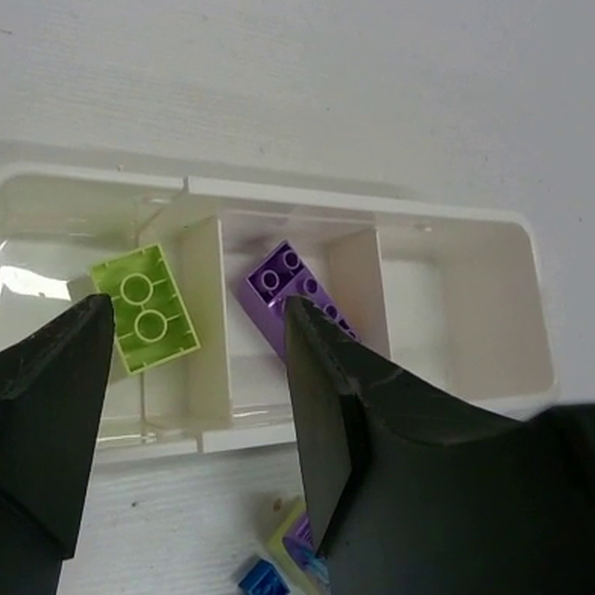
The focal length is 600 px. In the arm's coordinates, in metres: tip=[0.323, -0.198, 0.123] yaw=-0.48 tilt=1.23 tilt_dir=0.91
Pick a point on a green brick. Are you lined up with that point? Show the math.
Green brick: at (154, 325)
Going straight down, the gripper lands at: (89, 357)
Offset right in the picture ≈ 0.021 m
Offset up in the picture ≈ 0.012 m
Picture right, in the arm's axes = (cos(yaw), sin(yaw)) = (cos(-0.48), sin(-0.48)) = (0.887, -0.462)
Picture up, in the arm's axes = (-sin(yaw), cos(yaw)) = (0.462, 0.887)
Move = offset right * picture right + offset up * picture up = 0.021 * (0.887, -0.462) + 0.012 * (0.462, 0.887) = (0.024, 0.001) m
Target = tip + move = (0.323, -0.198) + (0.024, 0.001) = (0.347, -0.197) m
Length of the move = sqrt(0.024^2 + 0.001^2) = 0.024 m
Lined up (within 0.02 m)? 0.024 >= 0.02, so no
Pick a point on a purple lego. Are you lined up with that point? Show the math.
Purple lego: at (281, 277)
Going straight down, the gripper lands at: (89, 357)
Offset right in the picture ≈ 0.083 m
Offset up in the picture ≈ 0.038 m
Picture right, in the arm's axes = (cos(yaw), sin(yaw)) = (cos(-0.48), sin(-0.48)) = (0.887, -0.462)
Picture up, in the arm's axes = (-sin(yaw), cos(yaw)) = (0.462, 0.887)
Move = offset right * picture right + offset up * picture up = 0.083 * (0.887, -0.462) + 0.038 * (0.462, 0.887) = (0.091, -0.005) m
Target = tip + move = (0.323, -0.198) + (0.091, -0.005) = (0.414, -0.203) m
Length of the move = sqrt(0.091^2 + (-0.005)^2) = 0.091 m
Lined up (within 0.02 m)? 0.091 >= 0.02, so no
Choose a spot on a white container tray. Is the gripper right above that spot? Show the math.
White container tray: at (433, 284)
Going straight down, the gripper lands at: (89, 357)
Offset right in the picture ≈ 0.199 m
Offset up in the picture ≈ 0.051 m
Picture right, in the arm's axes = (cos(yaw), sin(yaw)) = (cos(-0.48), sin(-0.48)) = (0.887, -0.462)
Picture up, in the arm's axes = (-sin(yaw), cos(yaw)) = (0.462, 0.887)
Move = offset right * picture right + offset up * picture up = 0.199 * (0.887, -0.462) + 0.051 * (0.462, 0.887) = (0.200, -0.047) m
Target = tip + move = (0.323, -0.198) + (0.200, -0.047) = (0.523, -0.245) m
Length of the move = sqrt(0.200^2 + (-0.047)^2) = 0.205 m
Lined up (within 0.02 m)? 0.205 >= 0.02, so no
